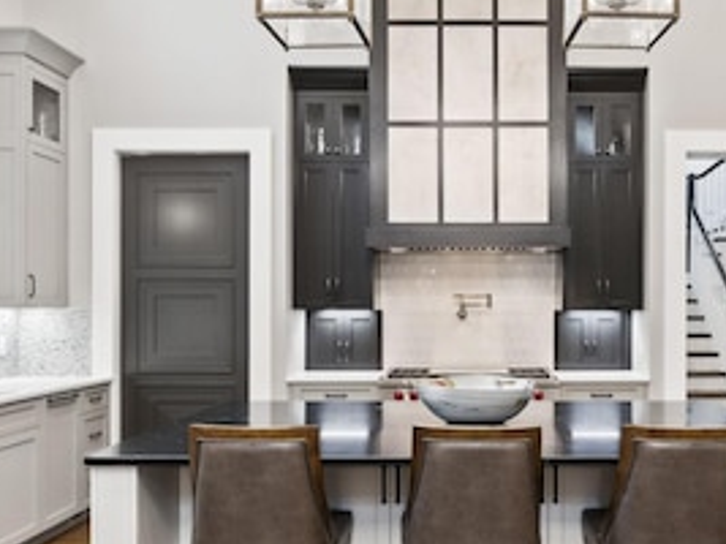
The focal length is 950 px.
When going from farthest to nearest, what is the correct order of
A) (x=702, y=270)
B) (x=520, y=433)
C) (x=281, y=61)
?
(x=702, y=270) → (x=281, y=61) → (x=520, y=433)

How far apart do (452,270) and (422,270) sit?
20cm

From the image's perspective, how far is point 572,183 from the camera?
5.96 metres

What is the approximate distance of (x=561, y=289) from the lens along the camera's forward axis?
20.0ft

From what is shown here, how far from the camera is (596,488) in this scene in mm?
3131

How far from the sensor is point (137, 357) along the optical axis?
6.32 meters

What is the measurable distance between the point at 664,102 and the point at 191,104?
9.86 feet

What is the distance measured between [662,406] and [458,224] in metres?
1.80

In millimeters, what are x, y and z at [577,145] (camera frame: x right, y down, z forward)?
(1388, -811, 5989)

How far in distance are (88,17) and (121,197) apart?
115 cm

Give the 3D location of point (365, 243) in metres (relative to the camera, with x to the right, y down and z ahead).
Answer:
(0.03, -0.17, 5.71)

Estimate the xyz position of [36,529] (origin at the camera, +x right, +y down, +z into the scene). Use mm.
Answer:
(-1695, 1360, 5181)

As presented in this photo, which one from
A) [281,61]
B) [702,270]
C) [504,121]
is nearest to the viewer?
[504,121]

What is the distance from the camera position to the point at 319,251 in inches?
241

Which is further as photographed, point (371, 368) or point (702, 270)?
point (702, 270)

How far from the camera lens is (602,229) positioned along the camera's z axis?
5.93m

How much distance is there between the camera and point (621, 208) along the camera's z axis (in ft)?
19.4

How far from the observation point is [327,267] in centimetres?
611

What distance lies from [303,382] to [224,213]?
3.97ft

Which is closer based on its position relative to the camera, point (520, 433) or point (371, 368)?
point (520, 433)

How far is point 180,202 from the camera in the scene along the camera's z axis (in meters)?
6.31

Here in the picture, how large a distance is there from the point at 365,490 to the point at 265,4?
1.61 meters
